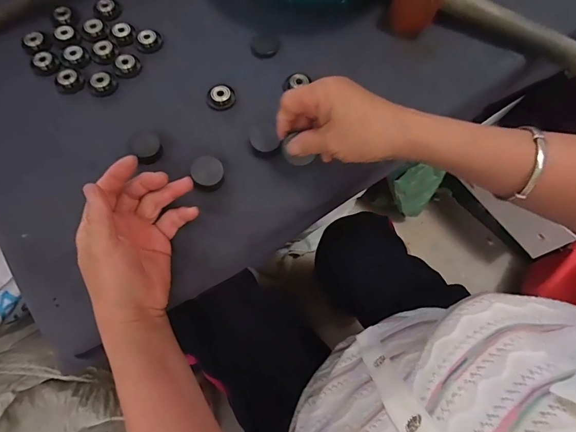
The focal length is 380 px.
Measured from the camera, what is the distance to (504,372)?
21.1 cm

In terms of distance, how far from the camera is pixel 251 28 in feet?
1.549

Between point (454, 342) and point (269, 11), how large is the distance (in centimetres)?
43.3

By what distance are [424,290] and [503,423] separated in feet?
1.086

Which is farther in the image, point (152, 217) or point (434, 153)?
point (152, 217)

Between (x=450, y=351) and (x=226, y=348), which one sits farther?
(x=226, y=348)

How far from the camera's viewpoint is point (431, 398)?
23.2 cm

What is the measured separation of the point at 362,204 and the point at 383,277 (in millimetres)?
440

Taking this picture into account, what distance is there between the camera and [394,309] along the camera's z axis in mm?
515

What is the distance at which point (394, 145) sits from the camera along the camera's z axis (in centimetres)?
29.8

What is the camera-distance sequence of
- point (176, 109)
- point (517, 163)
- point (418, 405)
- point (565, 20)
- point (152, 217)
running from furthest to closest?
point (565, 20), point (176, 109), point (152, 217), point (517, 163), point (418, 405)

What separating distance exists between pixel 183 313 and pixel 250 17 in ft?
1.239

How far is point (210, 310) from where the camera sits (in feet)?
1.556

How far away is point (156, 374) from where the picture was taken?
290 mm

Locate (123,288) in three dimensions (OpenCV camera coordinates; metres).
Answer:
(-0.128, 0.056, 0.291)

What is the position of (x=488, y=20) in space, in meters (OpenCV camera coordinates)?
(0.240, -0.236, 0.464)

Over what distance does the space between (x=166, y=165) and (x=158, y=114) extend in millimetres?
69

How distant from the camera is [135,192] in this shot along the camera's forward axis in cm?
33.8

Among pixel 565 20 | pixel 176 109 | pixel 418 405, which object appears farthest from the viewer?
pixel 565 20

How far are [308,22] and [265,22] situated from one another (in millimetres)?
55

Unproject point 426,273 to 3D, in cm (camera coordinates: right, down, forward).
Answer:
(18.4, 7.6, 51.3)

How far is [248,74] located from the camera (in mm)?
446

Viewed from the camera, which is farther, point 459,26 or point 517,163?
point 459,26
